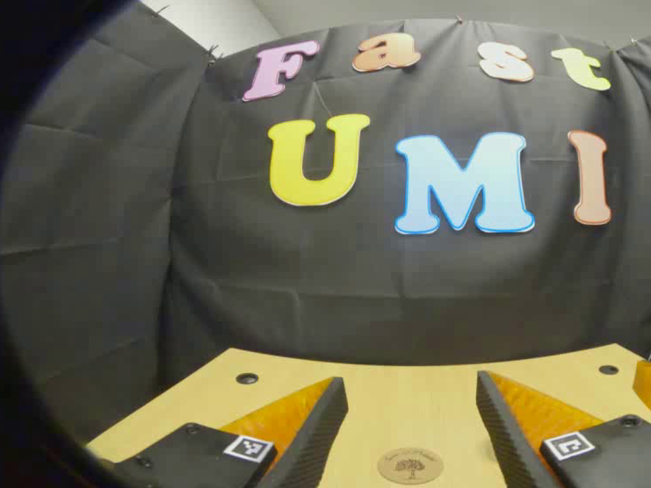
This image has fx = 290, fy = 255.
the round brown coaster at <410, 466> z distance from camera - 12 inches.
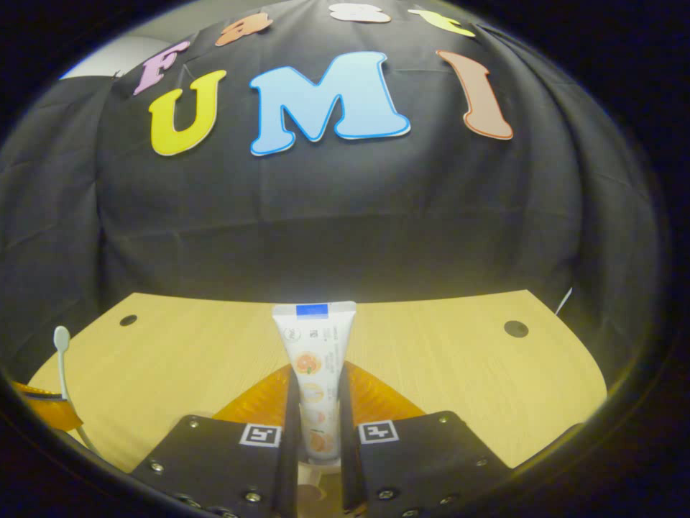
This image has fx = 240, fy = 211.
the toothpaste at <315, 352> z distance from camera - 4 inches.
